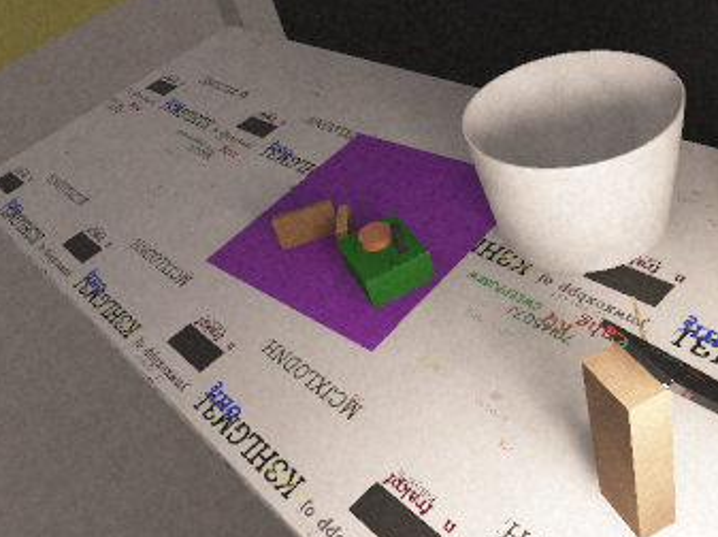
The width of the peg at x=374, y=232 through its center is 41 mm.
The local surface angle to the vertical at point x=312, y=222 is 1 deg.
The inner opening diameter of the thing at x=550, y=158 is 221 mm.
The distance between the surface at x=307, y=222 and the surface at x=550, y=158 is 320 mm.
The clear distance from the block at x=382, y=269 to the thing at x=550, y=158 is 86 mm.
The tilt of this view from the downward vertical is 50 deg.
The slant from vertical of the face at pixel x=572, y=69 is 5 deg.
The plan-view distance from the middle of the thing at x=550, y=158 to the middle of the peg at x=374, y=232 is 239 mm.
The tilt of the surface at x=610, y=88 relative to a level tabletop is 84 deg.
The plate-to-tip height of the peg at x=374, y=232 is 11 mm.
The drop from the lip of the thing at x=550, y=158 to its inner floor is 153 mm.
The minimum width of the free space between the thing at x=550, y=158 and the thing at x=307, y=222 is 200 mm.
